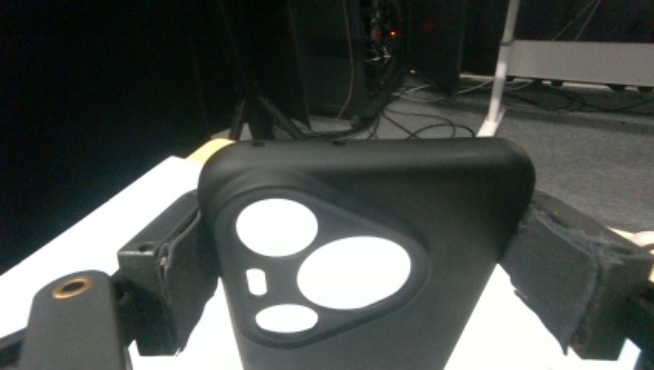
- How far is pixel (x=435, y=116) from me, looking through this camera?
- Roughly 1.725 m.
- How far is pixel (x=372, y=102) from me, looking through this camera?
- Roughly 1.733 m.
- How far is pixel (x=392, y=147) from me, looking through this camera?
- Roughly 0.076 m.
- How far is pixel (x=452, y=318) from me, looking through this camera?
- Roughly 0.097 m.
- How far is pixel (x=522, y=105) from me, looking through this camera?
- Roughly 1.693 m.
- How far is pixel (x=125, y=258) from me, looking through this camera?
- Roughly 0.065 m.
